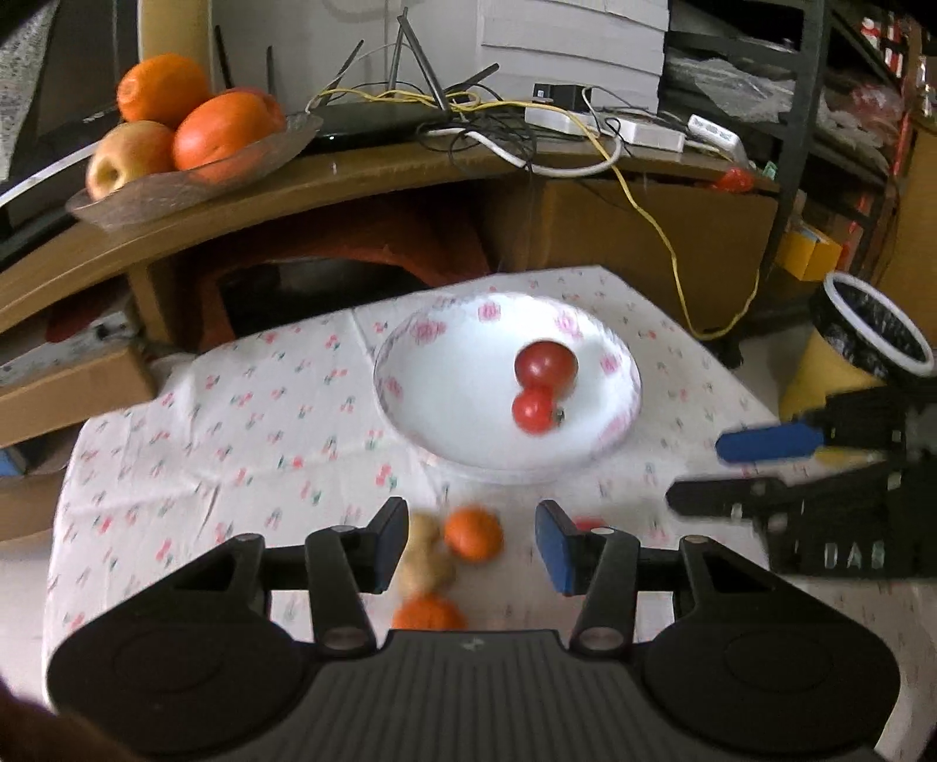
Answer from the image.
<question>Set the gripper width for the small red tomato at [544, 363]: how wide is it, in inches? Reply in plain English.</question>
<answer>Something like 1.6 inches.</answer>
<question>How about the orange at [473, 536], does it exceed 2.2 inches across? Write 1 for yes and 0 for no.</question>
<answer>0</answer>
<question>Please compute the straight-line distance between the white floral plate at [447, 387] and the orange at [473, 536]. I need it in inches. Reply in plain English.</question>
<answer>It comes to 5.0 inches.</answer>
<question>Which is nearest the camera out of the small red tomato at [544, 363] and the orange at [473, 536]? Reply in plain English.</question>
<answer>The orange is closer.</answer>
